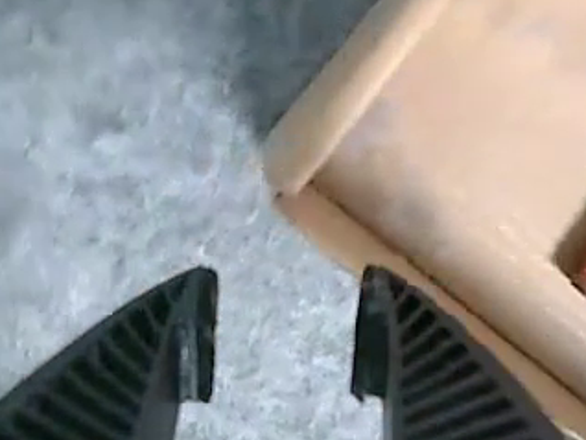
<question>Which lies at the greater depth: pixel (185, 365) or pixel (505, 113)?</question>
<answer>Pixel (505, 113)</answer>
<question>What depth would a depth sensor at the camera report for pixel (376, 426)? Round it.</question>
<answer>8 inches</answer>
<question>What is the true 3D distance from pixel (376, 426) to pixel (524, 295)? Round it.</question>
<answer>2 inches</answer>
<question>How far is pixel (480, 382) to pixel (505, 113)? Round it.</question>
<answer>4 inches</answer>
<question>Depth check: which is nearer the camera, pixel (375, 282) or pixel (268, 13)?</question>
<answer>Pixel (375, 282)</answer>
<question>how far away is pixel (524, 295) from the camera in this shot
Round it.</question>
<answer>8 inches</answer>
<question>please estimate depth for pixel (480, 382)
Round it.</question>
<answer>4 inches</answer>
